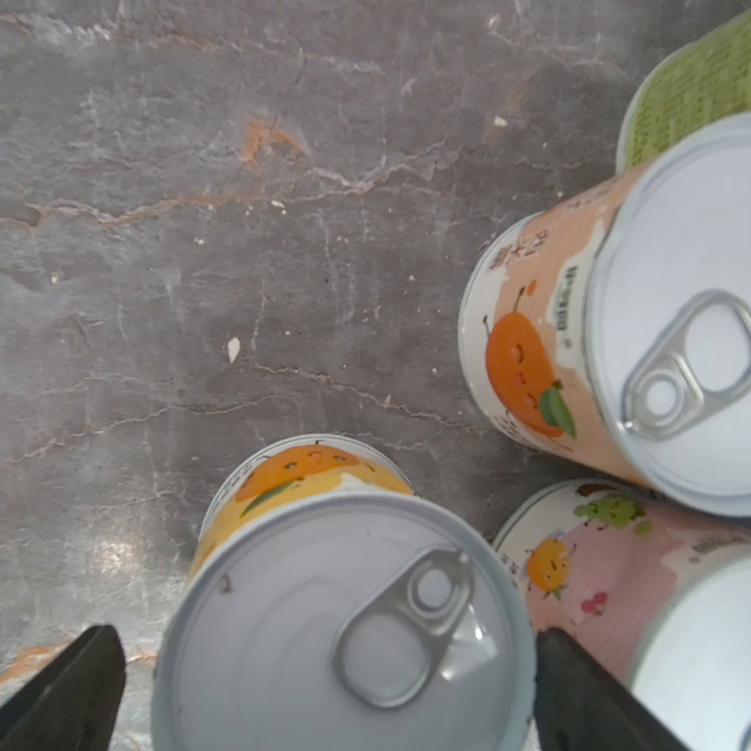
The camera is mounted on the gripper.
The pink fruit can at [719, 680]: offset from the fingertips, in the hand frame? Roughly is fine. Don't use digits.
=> Right: eighty-eight millimetres, down: ten millimetres, forward: one millimetre.
